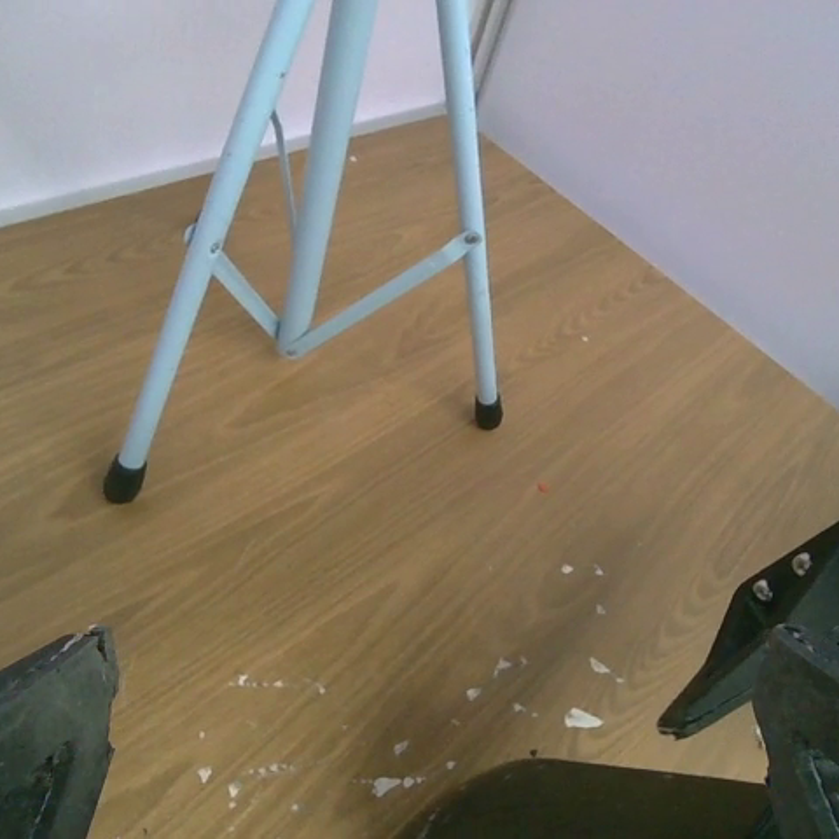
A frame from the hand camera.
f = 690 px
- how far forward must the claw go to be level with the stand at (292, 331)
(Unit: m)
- Approximately 0.341 m.
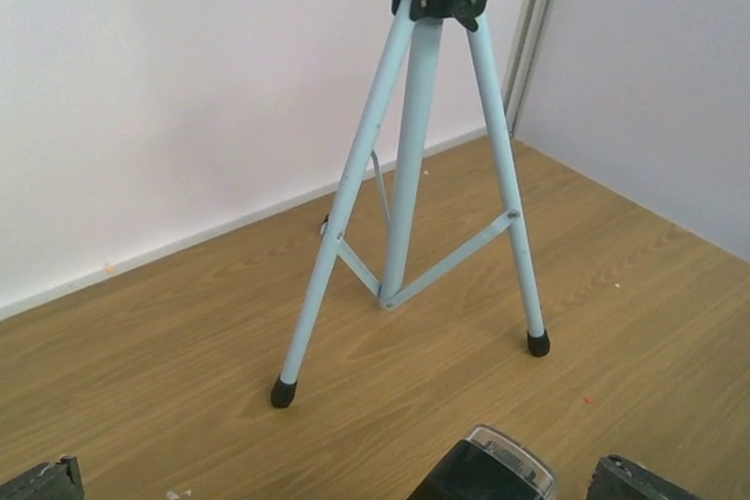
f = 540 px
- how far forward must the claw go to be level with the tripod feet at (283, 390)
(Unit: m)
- Approximately 0.291 m.
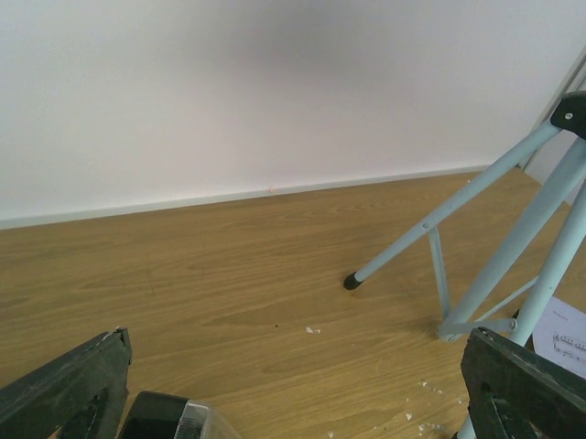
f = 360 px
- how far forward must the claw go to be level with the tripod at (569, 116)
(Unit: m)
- Approximately 0.194 m.
